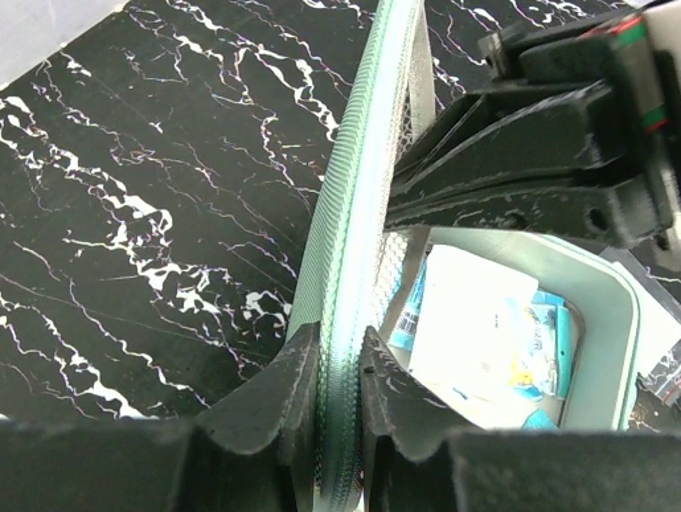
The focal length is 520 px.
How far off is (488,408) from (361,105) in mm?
326

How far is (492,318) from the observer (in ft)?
1.32

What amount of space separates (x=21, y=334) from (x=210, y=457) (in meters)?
0.44

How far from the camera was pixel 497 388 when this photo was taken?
0.39 m

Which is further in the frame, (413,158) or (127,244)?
(127,244)

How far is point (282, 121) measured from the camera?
1.666ft

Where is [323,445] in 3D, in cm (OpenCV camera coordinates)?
(-0.4, 4.3, 11.7)

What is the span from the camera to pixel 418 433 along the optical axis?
73mm

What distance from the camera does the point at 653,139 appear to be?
0.466 feet

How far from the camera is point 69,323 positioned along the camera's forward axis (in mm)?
413

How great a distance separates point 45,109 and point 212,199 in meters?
0.18

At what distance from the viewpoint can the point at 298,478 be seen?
0.08 m

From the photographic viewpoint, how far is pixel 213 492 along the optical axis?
43 mm

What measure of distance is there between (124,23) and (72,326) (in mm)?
315

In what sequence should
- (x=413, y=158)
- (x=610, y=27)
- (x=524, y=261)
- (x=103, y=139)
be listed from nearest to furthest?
1. (x=610, y=27)
2. (x=413, y=158)
3. (x=524, y=261)
4. (x=103, y=139)

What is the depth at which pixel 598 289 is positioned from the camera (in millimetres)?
412

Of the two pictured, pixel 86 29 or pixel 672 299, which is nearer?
pixel 672 299

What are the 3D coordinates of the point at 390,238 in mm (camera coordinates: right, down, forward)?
(24, -8, 242)

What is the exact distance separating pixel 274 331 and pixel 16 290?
0.696 ft

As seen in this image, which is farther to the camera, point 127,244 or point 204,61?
point 204,61

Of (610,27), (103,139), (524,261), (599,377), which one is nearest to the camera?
(610,27)

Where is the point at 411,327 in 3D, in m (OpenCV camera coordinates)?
(0.058, 0.058, 0.415)

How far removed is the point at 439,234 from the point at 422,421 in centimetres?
36.8
